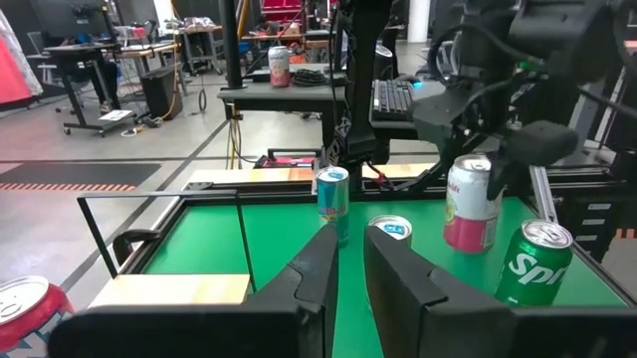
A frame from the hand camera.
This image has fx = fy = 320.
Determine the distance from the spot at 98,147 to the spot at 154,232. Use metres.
about 3.43 metres
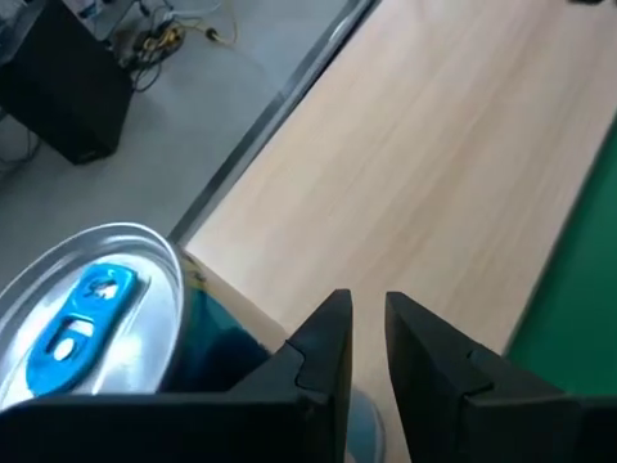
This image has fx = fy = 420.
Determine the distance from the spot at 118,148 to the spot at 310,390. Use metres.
about 2.35 metres
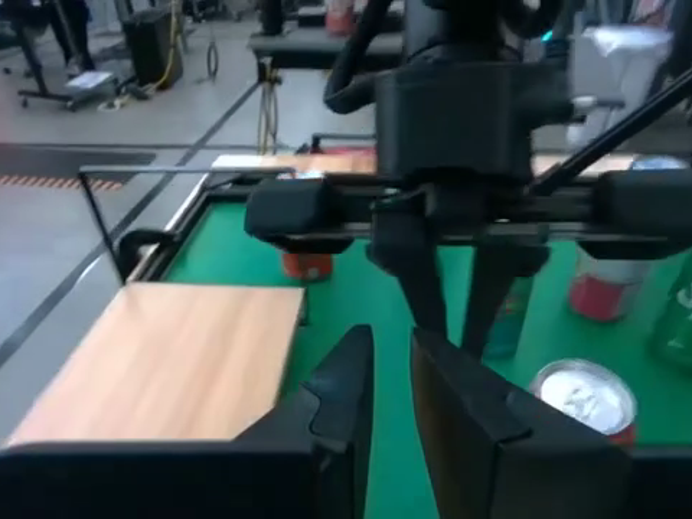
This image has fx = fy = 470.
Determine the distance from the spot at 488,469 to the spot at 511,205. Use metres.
about 0.15 metres
